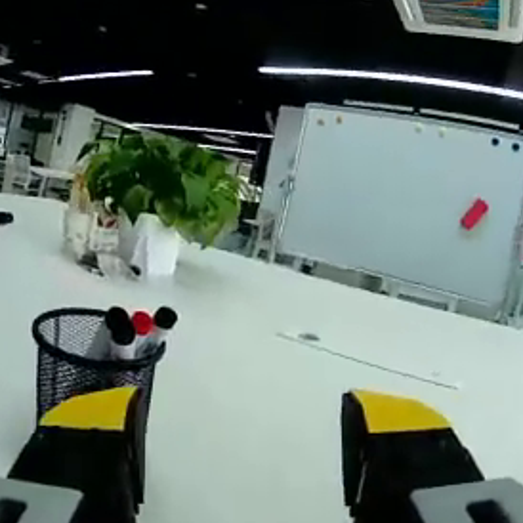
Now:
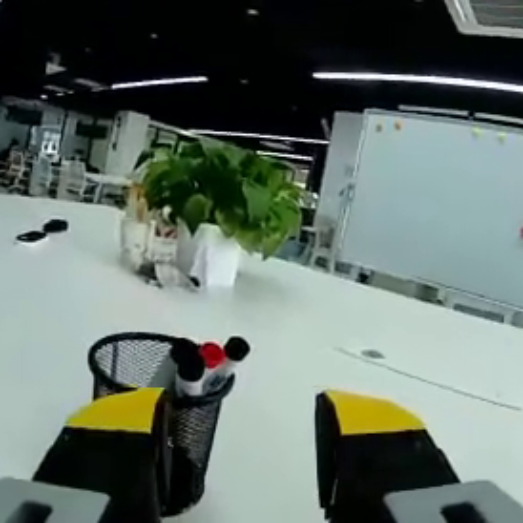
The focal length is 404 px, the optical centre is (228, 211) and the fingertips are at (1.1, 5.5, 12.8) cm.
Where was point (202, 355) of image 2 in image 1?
[133, 322]
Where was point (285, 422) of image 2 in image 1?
[226, 399]
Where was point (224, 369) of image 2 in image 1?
[155, 337]
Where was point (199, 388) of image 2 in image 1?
[132, 352]
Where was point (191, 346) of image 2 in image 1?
[122, 313]
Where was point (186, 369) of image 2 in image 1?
[118, 334]
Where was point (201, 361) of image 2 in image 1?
[132, 328]
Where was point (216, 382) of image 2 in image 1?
[149, 349]
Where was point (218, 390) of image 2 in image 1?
[151, 355]
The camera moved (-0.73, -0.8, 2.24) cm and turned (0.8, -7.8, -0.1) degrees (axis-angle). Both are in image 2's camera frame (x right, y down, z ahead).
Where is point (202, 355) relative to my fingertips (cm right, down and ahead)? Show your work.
In image 1: (133, 322)
Lens distortion: small
With the camera's turn undone = (133, 322) rotated by (-0.8, 7.8, 0.1) degrees = (189, 325)
Shift in y = 325 - 355 = -30 px
Pixels from centre = 325 - 211 = 114 px
Depth = (focal length × move down - pixels from centre × move ahead) / shift = (404 × (-0.8) - 114 × 2.24) / (-30) = (-323.2 - 255.36) / (-30) = -578.56 / (-30) = 19.3 cm
Right of the camera ≈ -1.3 cm
Down from the camera ≈ 7.2 cm
From the fingertips = (right, down, depth) - fingertips = (-1.3, 7.2, 19.3) - (1.1, 5.5, 12.8) = (-2.4, 1.7, 6.5) cm
Would closing now pinch that exact spot? no
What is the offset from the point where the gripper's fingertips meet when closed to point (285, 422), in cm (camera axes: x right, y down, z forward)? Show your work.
In image 1: (226, 399)
Lens distortion: too large to triangulate
Depth ≈ 34.5 cm
Right of the camera ≈ 5.4 cm
Down from the camera ≈ 20.2 cm
From the fingertips = (right, down, depth) - fingertips = (5.4, 20.2, 34.5) - (1.1, 5.5, 12.8) = (4.3, 14.7, 21.7) cm
Would closing now pinch that exact spot? no
